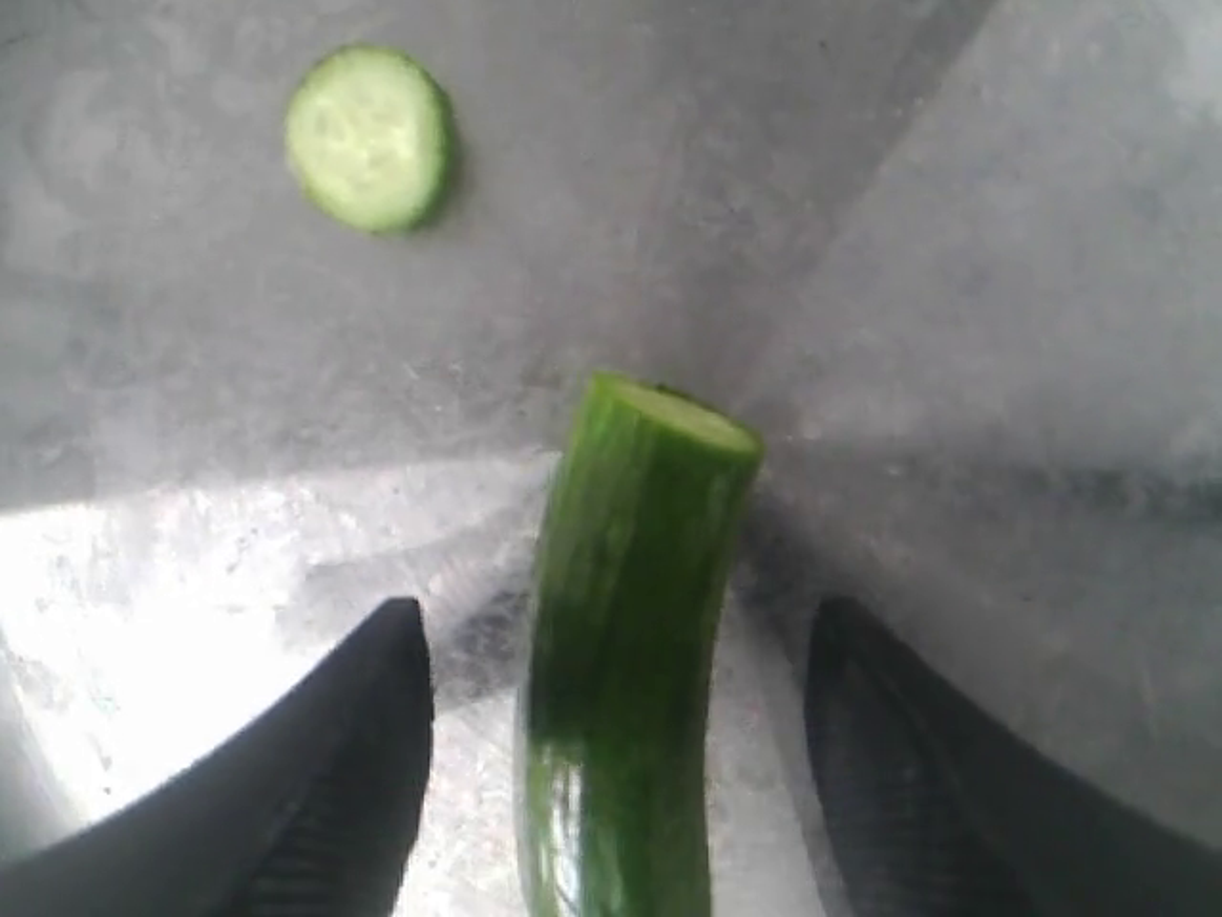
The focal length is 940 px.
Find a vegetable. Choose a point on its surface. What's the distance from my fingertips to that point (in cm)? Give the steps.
Where the fingertips would meet: pixel (621, 667), depth ≈ 12.0 cm
Vegetable: pixel (638, 535), depth ≈ 11.1 cm
Forward = object depth − fingertip depth = 11.1 − 12.0 = -0.9 cm
Right of the fingertips ≈ 0.2 cm
Down from the fingertips ≈ -1.8 cm
Total distance = √(forward² + right² + down²) = √((-0.9)² + 0.2² + (-1.8)²) = 2.0 cm
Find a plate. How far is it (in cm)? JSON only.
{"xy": [993, 287], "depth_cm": 13.5}
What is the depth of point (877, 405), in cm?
13.5
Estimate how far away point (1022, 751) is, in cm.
8.2
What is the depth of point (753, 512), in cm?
13.5
